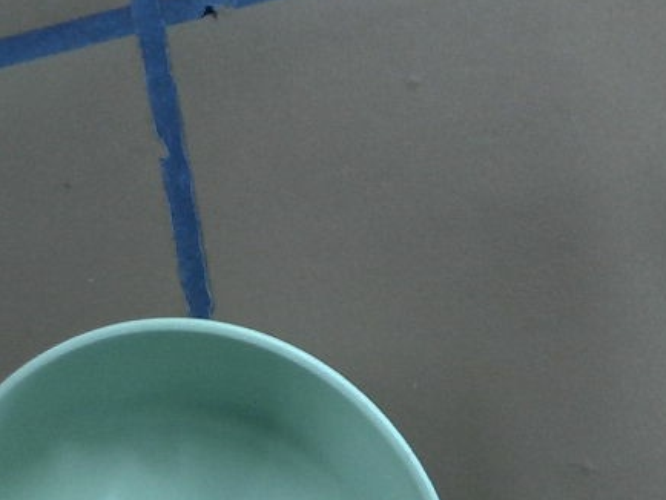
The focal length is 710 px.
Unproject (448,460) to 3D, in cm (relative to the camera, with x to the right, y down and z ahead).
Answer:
(3.6, 6.5, 21.9)

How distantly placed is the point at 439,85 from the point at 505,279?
0.213ft

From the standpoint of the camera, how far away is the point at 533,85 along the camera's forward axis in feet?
0.730

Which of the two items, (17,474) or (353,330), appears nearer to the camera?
(17,474)

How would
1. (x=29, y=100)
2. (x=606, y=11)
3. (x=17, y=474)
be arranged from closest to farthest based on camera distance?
(x=17, y=474), (x=606, y=11), (x=29, y=100)

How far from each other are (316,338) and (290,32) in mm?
100

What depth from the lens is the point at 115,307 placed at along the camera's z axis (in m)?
0.236

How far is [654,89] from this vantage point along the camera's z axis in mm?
218

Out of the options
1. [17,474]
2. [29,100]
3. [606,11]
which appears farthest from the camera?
[29,100]

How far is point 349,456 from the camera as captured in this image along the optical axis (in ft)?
0.651

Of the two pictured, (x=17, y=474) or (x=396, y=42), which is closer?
(x=17, y=474)

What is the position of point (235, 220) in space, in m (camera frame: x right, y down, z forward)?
(-0.032, -0.010, 0.232)

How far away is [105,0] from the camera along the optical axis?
242 millimetres

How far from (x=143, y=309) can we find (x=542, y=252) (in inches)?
5.10

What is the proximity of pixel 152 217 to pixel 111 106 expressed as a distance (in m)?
0.041

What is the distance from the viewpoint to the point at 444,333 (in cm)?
22.2

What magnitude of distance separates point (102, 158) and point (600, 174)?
0.161 m

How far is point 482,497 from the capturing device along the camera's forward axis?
0.217 metres

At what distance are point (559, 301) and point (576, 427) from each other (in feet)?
0.125

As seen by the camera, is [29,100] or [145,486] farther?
[29,100]

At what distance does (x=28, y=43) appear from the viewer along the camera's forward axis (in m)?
0.245

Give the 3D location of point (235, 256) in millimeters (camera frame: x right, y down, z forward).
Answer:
(-32, 2, 231)

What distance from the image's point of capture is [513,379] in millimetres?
218
